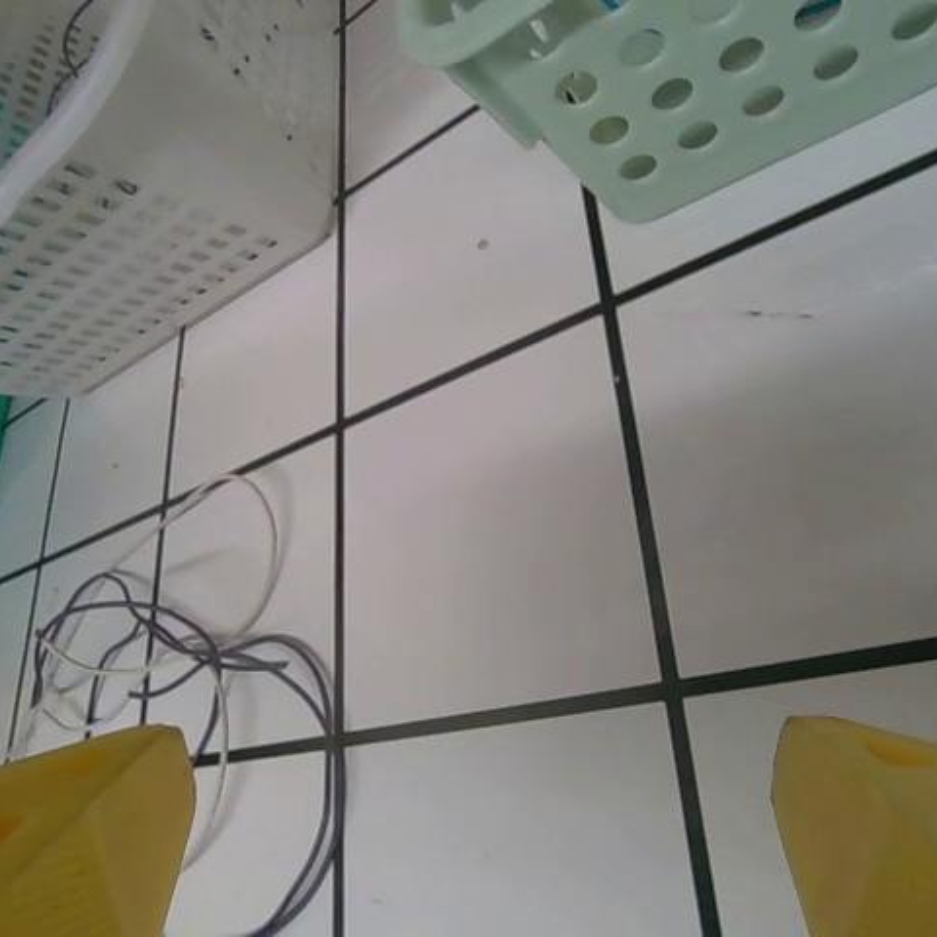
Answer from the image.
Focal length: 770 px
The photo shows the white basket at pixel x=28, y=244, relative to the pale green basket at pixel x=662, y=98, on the left.
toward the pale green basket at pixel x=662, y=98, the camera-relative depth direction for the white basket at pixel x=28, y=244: closer
